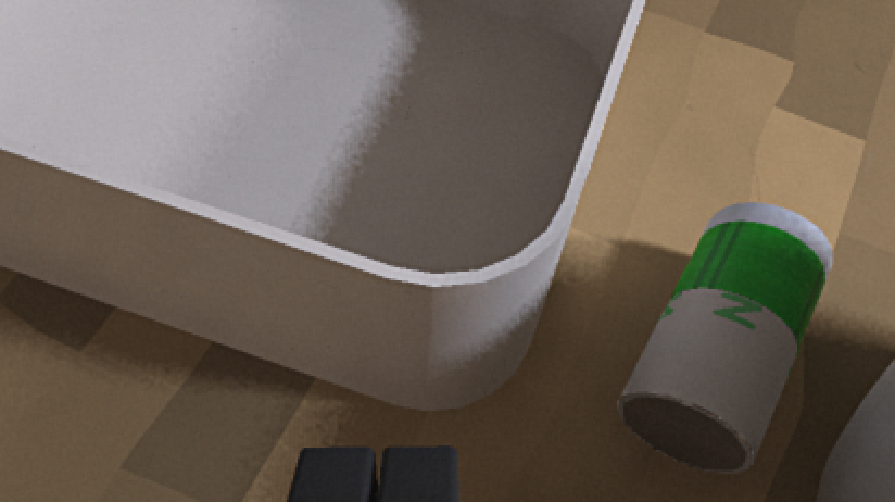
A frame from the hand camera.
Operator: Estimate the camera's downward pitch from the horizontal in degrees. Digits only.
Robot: 59
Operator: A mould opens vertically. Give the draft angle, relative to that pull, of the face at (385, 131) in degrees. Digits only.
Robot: 90
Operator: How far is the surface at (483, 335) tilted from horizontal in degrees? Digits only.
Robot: 90
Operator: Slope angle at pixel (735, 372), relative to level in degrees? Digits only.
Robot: 9
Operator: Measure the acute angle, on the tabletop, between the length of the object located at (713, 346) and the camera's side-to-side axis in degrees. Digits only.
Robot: 60
